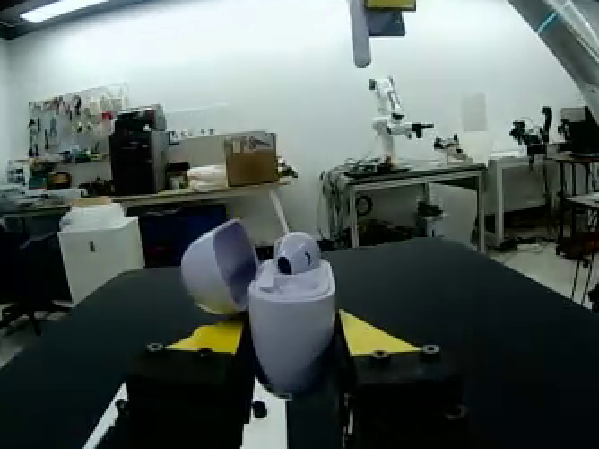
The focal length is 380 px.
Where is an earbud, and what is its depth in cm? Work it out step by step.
Position in the image: (298, 250)
Endpoints: (275, 253), (320, 253)
Span in pixels = 320 - 275 = 45 px
Actual span ≈ 1.4 cm
Distance = focal length · actual span / span in pixels = 380 · 1.4 / 45 = 11.8 cm
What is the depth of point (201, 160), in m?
2.98
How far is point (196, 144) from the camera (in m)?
3.00
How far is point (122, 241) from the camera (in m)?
2.05
